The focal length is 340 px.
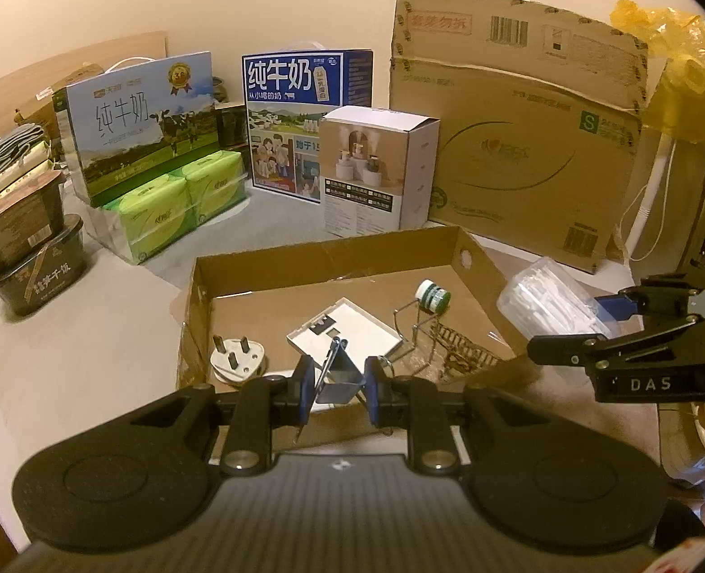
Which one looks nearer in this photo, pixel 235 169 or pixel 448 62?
pixel 448 62

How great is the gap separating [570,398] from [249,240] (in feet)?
1.60

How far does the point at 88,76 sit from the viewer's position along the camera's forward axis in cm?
82.8

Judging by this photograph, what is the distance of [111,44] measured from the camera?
38.04 inches

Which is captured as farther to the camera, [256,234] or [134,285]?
[256,234]

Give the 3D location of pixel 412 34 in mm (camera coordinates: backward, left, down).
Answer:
(-400, -94, -382)

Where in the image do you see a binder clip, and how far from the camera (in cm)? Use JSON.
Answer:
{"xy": [339, 375], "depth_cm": 14.2}

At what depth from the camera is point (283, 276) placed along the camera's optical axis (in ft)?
1.31

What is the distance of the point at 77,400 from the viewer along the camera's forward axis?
256 millimetres

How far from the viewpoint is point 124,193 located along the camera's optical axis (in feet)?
1.41

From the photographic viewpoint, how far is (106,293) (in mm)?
392

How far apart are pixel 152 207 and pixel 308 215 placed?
26.1 centimetres

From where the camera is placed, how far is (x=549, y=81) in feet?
1.12

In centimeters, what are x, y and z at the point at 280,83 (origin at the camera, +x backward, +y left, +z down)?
(-48.9, 12.0, -34.7)

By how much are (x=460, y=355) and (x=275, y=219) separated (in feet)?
1.23

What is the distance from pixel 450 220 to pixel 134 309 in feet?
1.67

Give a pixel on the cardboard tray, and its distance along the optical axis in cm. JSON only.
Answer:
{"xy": [332, 253], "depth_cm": 39.9}

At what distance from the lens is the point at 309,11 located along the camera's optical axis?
91.7cm
